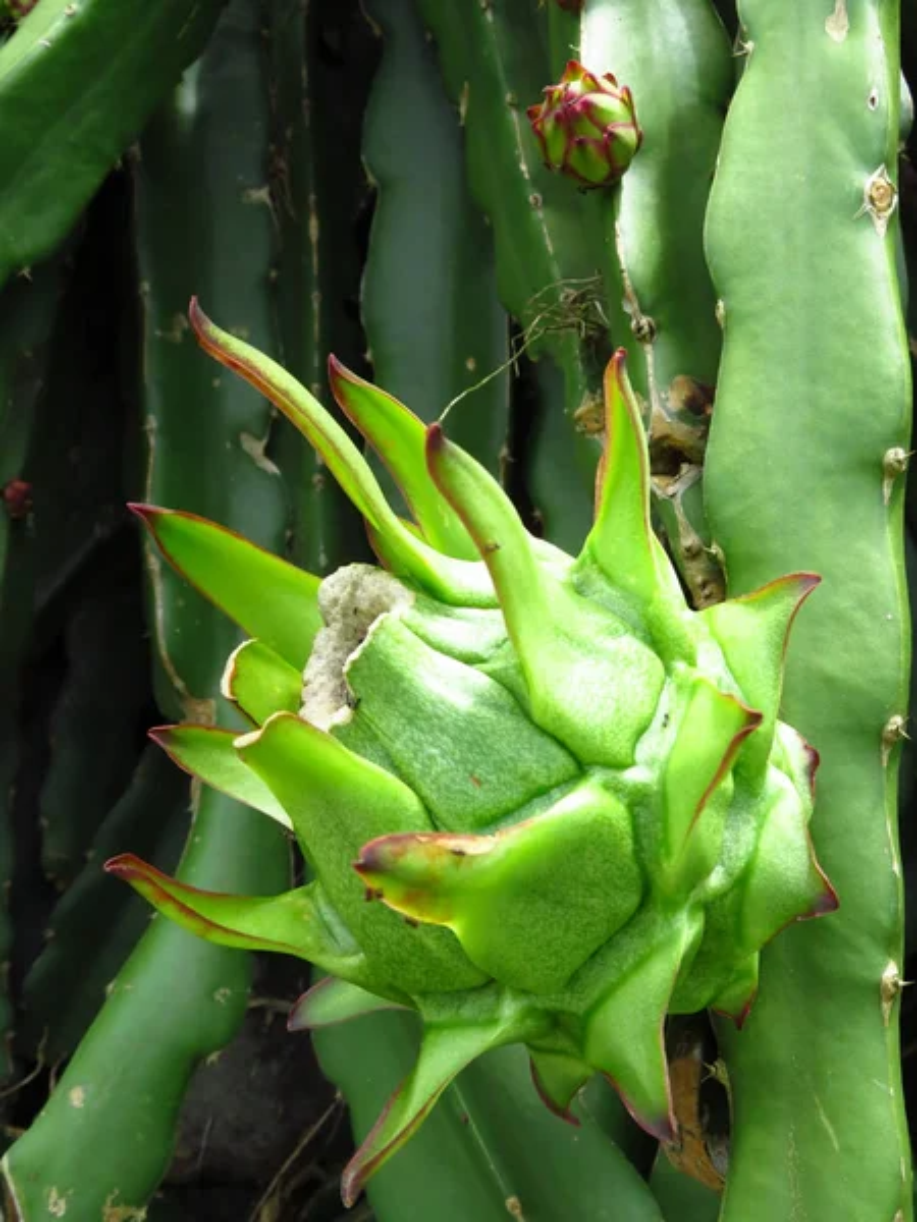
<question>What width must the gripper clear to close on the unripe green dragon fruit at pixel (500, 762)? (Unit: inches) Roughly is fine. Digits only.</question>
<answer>4</answer>
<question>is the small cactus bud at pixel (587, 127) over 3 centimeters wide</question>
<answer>no</answer>
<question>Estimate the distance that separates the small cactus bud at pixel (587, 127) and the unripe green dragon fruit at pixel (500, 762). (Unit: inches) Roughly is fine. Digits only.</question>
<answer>6</answer>
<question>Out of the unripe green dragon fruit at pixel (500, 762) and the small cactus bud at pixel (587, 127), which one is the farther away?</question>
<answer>small cactus bud</answer>
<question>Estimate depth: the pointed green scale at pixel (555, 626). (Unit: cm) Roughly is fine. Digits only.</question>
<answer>33</answer>
